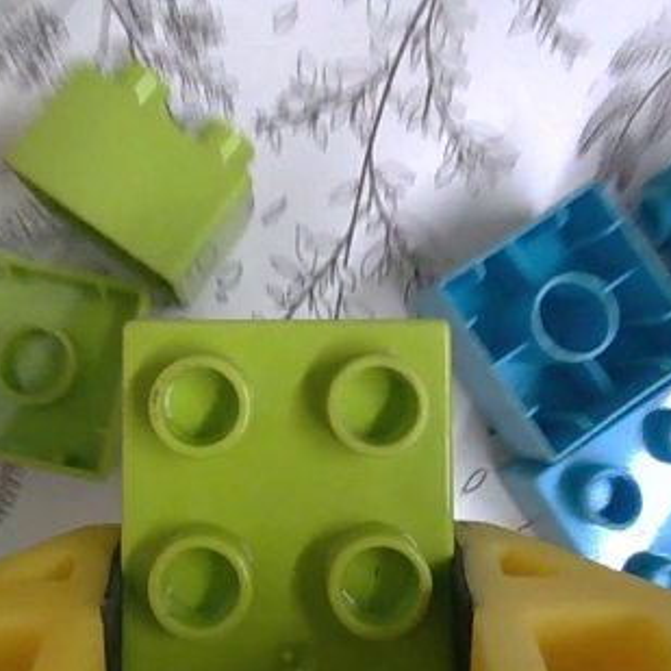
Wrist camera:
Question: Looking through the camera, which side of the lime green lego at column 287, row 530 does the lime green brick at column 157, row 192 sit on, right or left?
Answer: left

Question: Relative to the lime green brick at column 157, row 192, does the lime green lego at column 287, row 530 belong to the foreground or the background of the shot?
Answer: the foreground

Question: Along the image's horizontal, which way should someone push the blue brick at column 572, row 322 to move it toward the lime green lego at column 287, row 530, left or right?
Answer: left

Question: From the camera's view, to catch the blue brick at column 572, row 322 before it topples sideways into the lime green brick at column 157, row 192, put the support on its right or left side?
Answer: left

